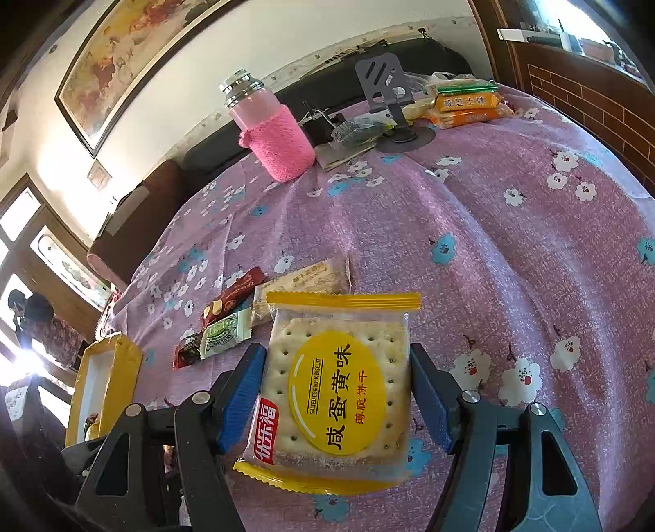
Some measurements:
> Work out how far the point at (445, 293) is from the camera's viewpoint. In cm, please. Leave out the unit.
14.4
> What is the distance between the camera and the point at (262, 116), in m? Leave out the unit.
0.272
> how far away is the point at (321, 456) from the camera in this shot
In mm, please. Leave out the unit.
84
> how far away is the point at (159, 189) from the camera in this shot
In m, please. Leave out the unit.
1.301
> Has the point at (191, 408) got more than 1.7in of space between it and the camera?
yes
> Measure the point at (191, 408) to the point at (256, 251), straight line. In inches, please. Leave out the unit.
8.4
